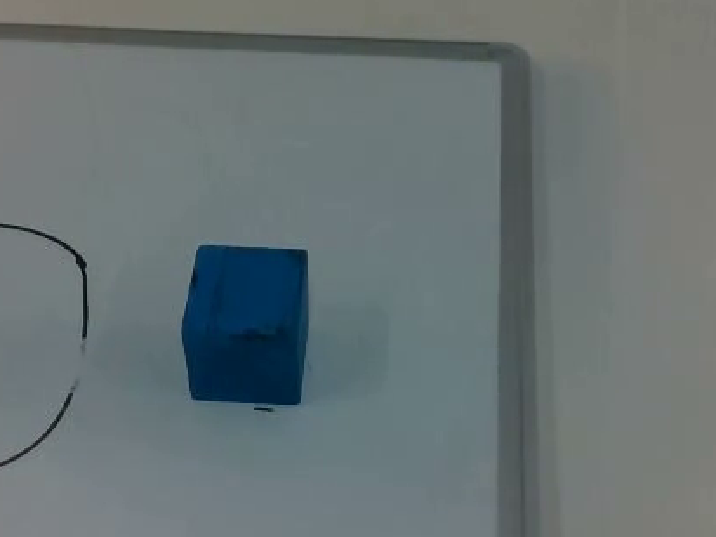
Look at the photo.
[request] Test: the blue cube width greater than 3.1 centimeters?
[reply] Yes.
[request] What is the distance between the camera and the blue cube? Roughly is fine. Reply in plain English.
[reply] Maybe 44 centimeters.
